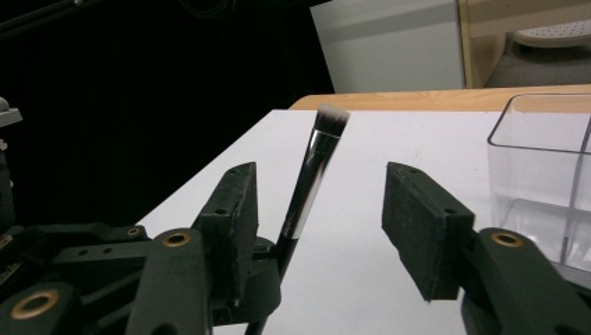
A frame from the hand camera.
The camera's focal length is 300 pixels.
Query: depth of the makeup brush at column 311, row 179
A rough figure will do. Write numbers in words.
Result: ten centimetres
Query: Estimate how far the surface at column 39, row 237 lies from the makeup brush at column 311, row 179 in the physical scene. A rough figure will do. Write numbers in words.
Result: twelve centimetres
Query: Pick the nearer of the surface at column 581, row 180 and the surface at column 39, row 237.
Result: the surface at column 39, row 237
